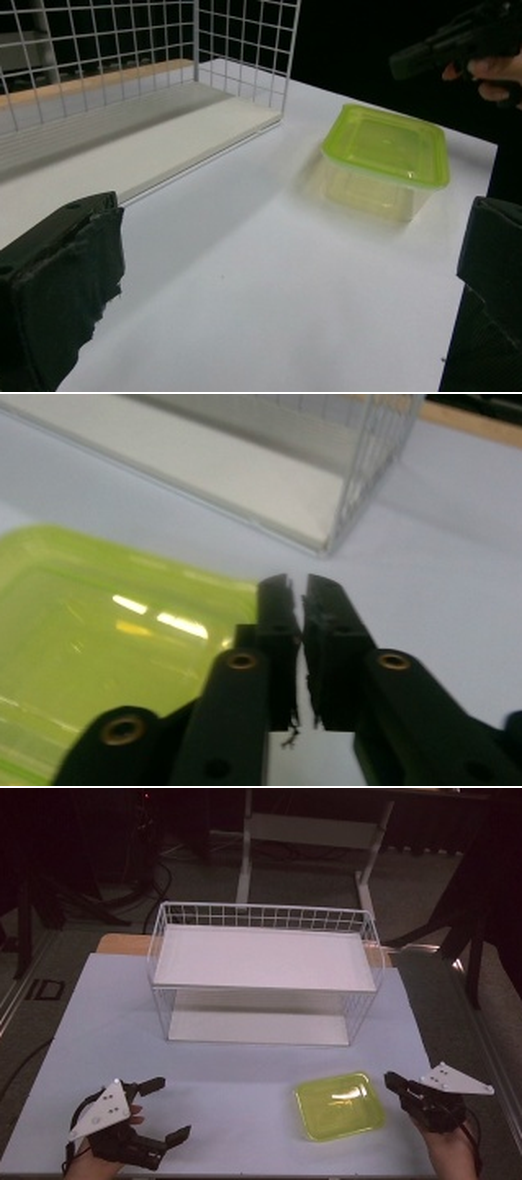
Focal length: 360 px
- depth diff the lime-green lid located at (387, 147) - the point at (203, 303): 4.4 inches.
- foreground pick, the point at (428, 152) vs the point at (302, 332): The point at (302, 332).
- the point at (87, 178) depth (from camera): 11.7 inches.
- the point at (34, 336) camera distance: 2.4 inches.
